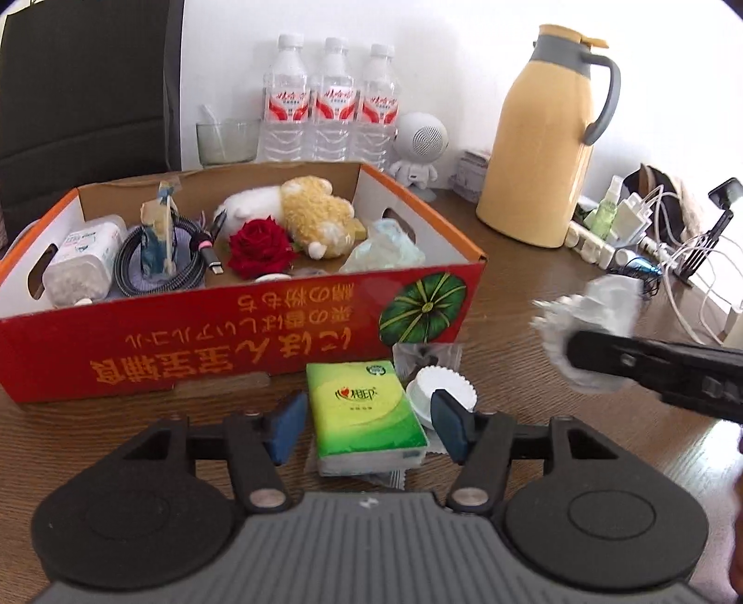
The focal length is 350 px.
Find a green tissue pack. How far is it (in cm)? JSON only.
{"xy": [365, 414], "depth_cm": 14.3}
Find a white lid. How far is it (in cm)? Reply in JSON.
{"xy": [452, 380], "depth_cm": 19.1}
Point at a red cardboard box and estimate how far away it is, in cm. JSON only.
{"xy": [223, 335], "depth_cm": 16.5}
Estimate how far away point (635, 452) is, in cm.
17.8
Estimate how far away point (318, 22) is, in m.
0.350
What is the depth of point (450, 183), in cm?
58.3
